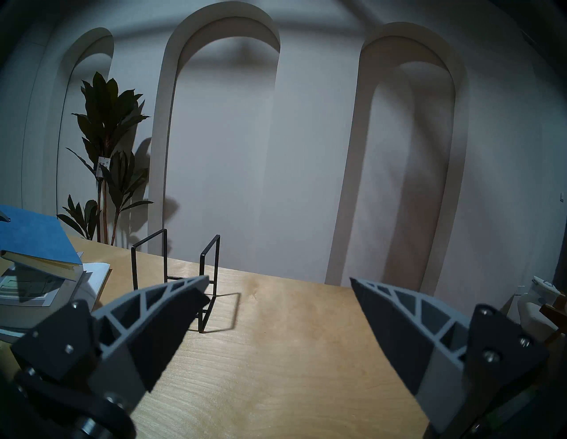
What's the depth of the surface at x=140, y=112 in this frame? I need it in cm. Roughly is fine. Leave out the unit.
134
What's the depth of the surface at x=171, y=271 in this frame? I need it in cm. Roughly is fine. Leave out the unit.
53
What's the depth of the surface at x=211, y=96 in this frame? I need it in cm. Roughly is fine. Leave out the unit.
148
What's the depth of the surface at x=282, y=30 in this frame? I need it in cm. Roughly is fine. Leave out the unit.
120
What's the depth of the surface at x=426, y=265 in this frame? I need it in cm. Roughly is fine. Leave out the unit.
155
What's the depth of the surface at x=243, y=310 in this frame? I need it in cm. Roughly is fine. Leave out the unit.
42
